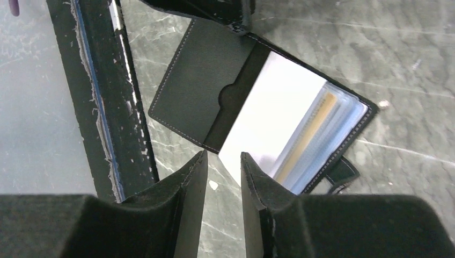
- Work out how far left or right the black card holder at <218, 60> is from the claw.
- 0.5 centimetres left
- Is the black card holder at <218, 60> beyond where the jaws end up after a 5 centimetres advance along their pointing direction?
(A) No
(B) Yes
- B
